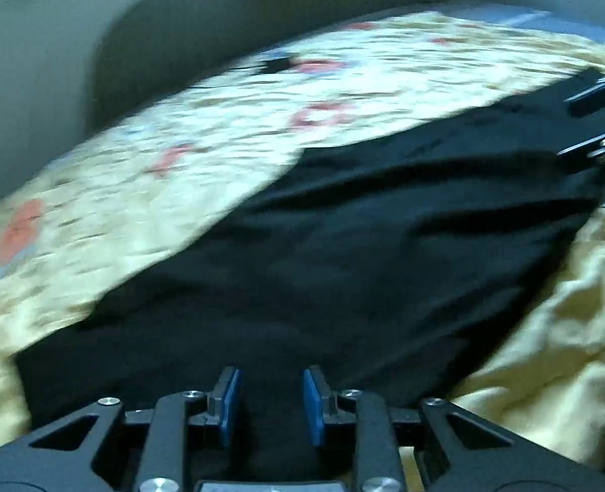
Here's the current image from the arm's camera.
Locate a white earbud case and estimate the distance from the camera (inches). I can't find the white earbud case in this picture.
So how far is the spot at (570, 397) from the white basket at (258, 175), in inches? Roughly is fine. I don't see the white basket anywhere in the frame.
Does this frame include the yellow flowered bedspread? Yep
